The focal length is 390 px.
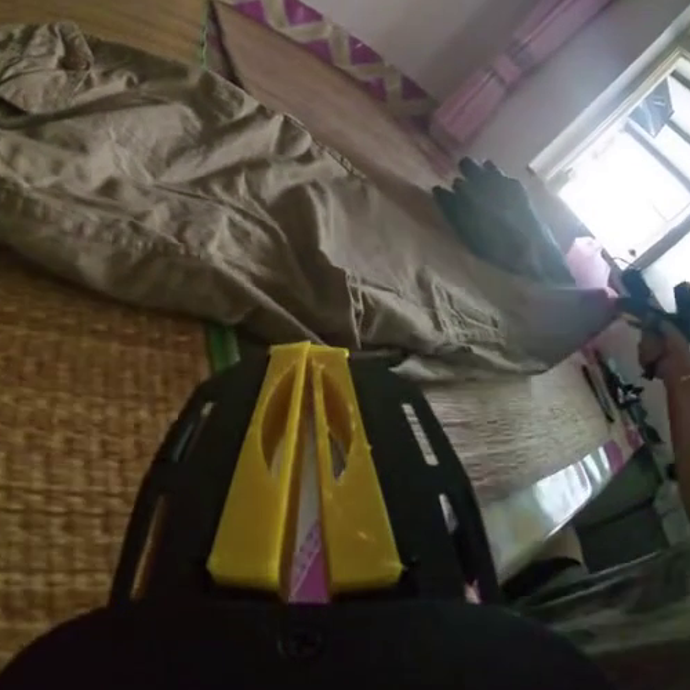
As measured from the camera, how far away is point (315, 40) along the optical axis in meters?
1.65

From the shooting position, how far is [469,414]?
0.53 meters

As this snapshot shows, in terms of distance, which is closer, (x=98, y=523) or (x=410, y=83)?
(x=98, y=523)

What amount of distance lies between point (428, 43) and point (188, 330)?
7.764 feet

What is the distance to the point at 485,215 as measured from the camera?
916mm

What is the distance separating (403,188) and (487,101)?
1.52m

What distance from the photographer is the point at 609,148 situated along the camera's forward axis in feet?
5.59

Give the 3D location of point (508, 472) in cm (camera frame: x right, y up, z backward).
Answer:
(24.2, -18.5, -52.6)

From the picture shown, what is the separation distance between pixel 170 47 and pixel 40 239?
0.61 meters

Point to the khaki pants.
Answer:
(174, 195)

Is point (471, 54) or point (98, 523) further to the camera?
point (471, 54)

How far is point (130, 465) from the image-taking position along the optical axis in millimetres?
201

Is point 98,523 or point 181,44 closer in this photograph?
point 98,523

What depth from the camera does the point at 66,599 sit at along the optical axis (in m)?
0.14

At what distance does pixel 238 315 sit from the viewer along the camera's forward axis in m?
0.30

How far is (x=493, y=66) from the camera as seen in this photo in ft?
5.72

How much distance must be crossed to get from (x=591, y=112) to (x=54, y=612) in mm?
2359

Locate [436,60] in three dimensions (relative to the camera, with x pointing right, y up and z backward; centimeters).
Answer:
(56.6, 167.4, -190.3)
